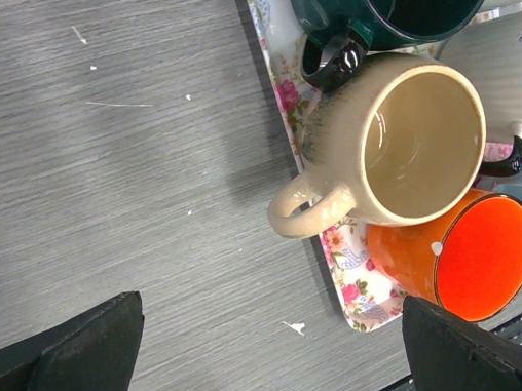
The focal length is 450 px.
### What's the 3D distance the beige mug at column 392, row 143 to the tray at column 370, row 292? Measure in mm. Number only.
127

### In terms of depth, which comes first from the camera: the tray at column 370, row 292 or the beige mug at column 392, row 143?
beige mug

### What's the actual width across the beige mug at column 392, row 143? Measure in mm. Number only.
105

